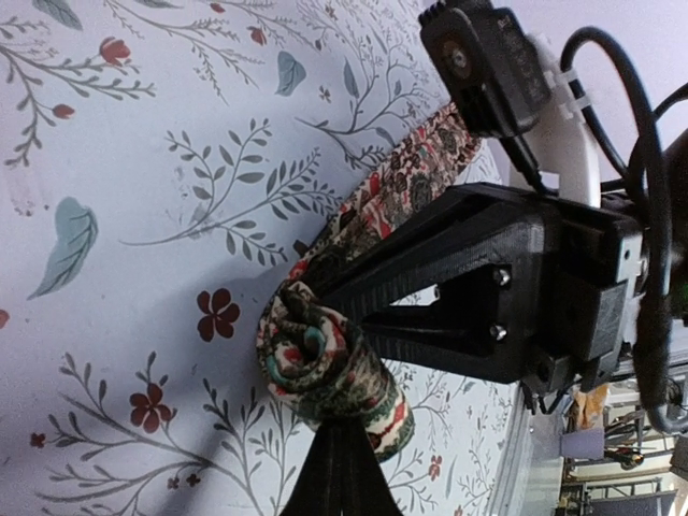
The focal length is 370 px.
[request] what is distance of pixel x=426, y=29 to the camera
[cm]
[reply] 11.5 cm
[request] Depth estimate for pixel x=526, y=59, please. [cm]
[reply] 9.8 cm
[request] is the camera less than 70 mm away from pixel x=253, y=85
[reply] no
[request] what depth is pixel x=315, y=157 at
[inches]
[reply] 6.5 in
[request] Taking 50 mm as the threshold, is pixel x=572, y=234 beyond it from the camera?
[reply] yes
